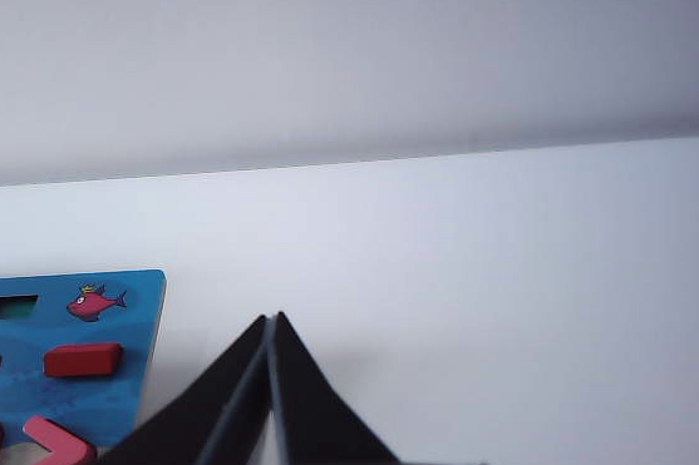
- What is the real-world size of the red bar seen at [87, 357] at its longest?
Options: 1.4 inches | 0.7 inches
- 1.4 inches
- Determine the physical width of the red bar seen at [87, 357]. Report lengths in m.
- 0.015 meters
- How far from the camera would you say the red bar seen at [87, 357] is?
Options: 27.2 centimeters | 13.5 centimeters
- 27.2 centimeters
